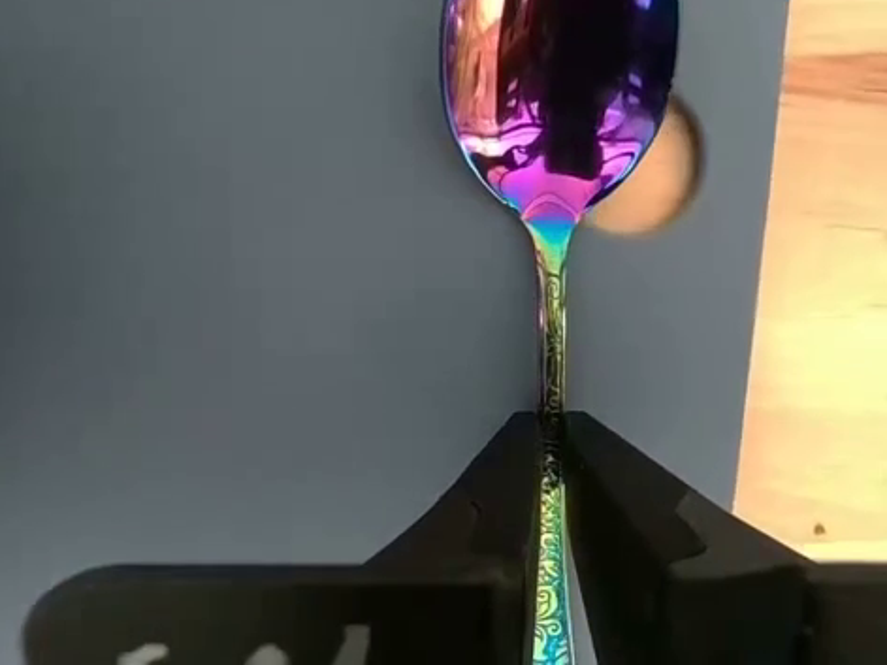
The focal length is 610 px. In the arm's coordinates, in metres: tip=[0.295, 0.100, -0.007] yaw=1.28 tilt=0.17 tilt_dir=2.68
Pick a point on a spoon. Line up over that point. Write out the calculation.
Spoon: at (554, 51)
Where the gripper would land: (553, 418)
Gap right in the picture ≈ -0.003 m
Gap up in the picture ≈ 0.064 m
Picture right, in the arm's axes = (cos(yaw), sin(yaw)) = (cos(1.28), sin(1.28)) = (0.287, 0.958)
Picture up, in the arm's axes = (-sin(yaw), cos(yaw)) = (-0.958, 0.287)
Move = gap right × picture right + gap up × picture up = -0.003 × (0.287, 0.958) + 0.064 × (-0.958, 0.287) = (-0.062, 0.015) m
New position = tip + move = (0.295, 0.100) + (-0.062, 0.015) = (0.233, 0.115) m
Distance to move = √((-0.062)² + 0.015²) = 0.064 m
Already lined up (within 0.02 m)? 0.064 ≥ 0.02, so no
